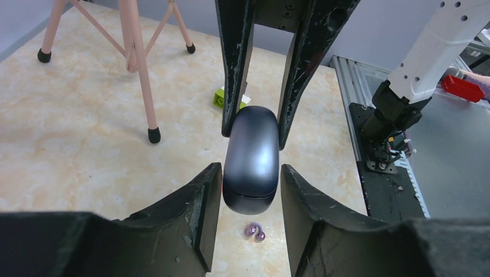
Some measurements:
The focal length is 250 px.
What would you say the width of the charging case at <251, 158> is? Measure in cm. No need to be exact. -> Approximately 3 cm.
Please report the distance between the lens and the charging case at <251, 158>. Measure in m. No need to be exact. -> Approximately 0.12 m.
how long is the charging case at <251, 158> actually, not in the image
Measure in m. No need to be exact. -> Approximately 0.06 m.
